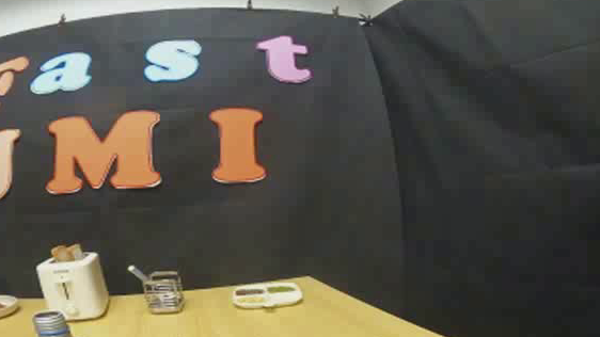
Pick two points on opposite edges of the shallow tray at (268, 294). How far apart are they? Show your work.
Real span ≈ 18.4 cm
Opposite edges: (231, 295), (302, 295)
Span in the image = 302 − 231 = 71 px
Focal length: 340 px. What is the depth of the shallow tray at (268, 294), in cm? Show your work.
Depth = focal length × real span ÷ span in the image = 340 × 18.4 ÷ 71 = 88.1 cm
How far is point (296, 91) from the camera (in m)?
1.119
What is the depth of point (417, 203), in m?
1.130
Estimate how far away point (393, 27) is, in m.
1.075
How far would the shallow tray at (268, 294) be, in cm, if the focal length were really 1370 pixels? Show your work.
Depth = focal length × real span ÷ span in the image = 1370 × 18.4 ÷ 71 = 355.0 cm
